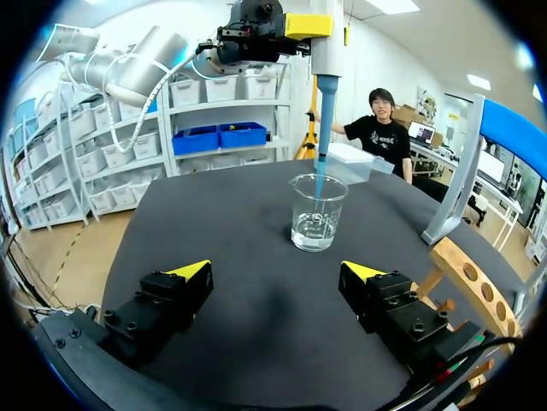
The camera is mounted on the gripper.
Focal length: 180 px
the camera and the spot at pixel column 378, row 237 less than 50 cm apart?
Yep.
